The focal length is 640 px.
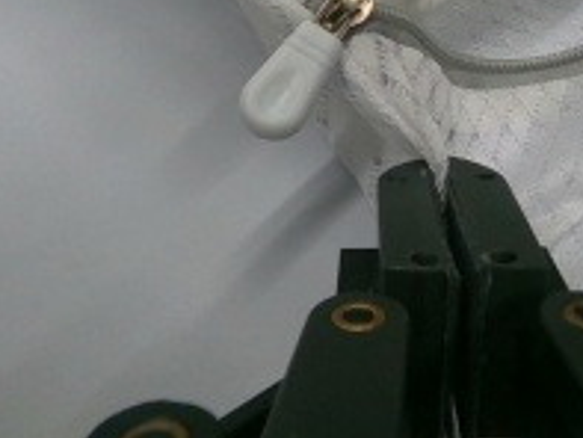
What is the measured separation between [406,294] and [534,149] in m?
0.065

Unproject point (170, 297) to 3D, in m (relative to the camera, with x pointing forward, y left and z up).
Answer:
(0.117, 0.021, -0.014)

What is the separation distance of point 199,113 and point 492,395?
85mm

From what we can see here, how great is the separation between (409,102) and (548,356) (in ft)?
0.195

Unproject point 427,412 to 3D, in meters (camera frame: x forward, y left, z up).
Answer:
(0.077, -0.017, -0.023)

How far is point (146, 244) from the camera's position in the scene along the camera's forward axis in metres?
0.122

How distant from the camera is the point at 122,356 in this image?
4.38 inches

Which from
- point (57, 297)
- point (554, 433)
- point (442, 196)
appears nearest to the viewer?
point (554, 433)

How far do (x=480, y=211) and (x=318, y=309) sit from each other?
2.9 centimetres

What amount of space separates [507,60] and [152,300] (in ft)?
0.303

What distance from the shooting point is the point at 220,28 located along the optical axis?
138 mm

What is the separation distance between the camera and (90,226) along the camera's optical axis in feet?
0.406

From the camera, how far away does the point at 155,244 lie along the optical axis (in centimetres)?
12.2

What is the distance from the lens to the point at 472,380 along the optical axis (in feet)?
0.256

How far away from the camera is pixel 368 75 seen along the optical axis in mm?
113

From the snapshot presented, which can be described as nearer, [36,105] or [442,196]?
[442,196]

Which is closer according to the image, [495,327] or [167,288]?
[495,327]

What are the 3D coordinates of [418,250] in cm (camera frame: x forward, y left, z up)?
(7.9, -1.6, -0.4)

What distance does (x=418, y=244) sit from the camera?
80 millimetres

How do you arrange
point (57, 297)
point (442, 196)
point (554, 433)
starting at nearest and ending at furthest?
point (554, 433), point (442, 196), point (57, 297)

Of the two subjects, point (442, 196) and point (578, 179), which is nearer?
point (442, 196)

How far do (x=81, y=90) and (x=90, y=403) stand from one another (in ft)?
0.214

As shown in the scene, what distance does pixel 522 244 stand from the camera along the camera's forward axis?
77mm
